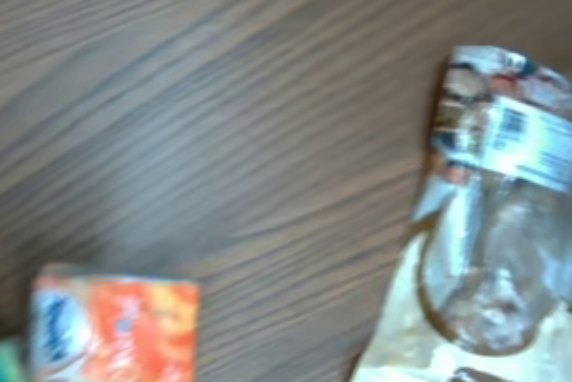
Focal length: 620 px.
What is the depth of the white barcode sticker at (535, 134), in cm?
33.7
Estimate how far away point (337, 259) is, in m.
0.333
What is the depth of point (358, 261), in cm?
33.5
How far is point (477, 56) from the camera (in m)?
0.330
